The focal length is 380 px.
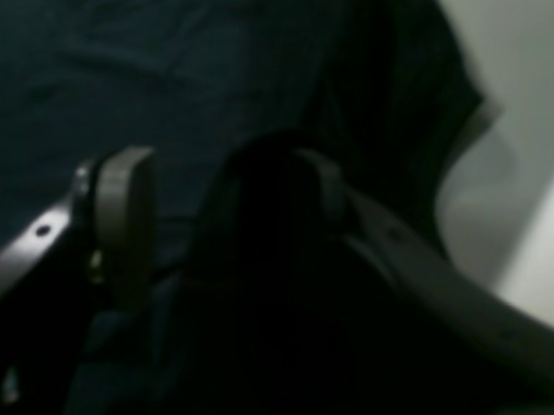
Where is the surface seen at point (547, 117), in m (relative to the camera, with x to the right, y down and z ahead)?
(0.110, -0.037, 0.178)

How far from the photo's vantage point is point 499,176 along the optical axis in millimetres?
173

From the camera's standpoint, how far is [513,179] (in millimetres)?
172

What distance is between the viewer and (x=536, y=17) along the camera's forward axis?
0.193 meters

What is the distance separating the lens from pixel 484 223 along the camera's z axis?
6.59 inches

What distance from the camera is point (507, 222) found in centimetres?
16.6

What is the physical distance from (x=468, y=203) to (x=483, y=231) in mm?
12

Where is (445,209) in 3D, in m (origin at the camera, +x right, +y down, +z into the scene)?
(0.067, 0.001, 0.169)

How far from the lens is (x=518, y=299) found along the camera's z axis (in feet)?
0.516

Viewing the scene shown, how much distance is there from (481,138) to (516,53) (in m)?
0.047

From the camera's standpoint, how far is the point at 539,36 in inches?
7.50

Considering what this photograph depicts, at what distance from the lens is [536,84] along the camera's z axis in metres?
0.183

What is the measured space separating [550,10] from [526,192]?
9.1 cm

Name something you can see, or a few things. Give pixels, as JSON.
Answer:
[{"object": "dark cloth", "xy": [46, 73]}]

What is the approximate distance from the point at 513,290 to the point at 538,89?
0.289 ft
